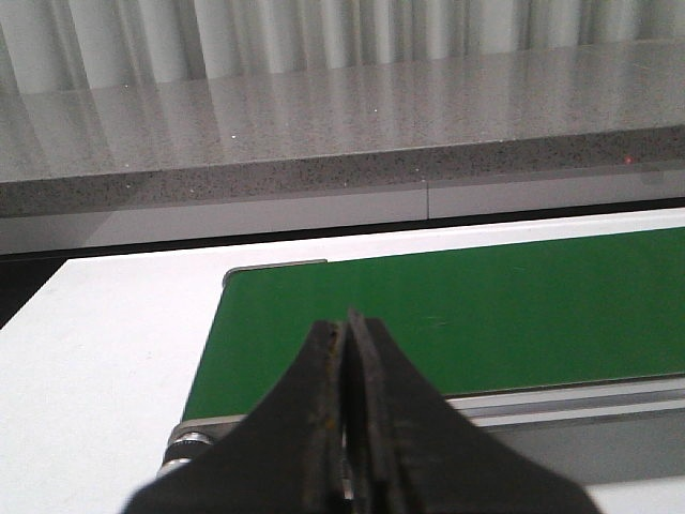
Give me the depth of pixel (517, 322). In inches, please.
about 12.3 in

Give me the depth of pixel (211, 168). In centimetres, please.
about 56.3 cm

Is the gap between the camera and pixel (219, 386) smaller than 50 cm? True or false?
true

